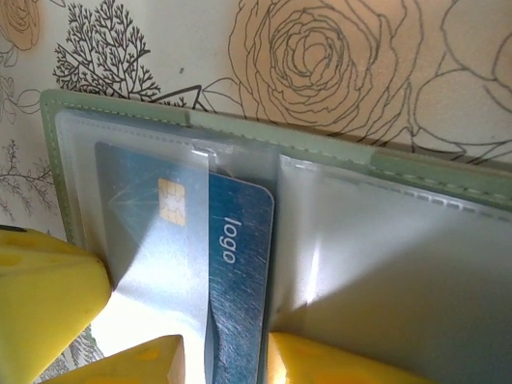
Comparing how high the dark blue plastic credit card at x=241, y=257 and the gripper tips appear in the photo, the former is higher.
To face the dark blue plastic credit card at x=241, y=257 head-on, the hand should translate 0.3 cm right and 2.4 cm up.
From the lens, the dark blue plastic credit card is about 8.7 cm away.
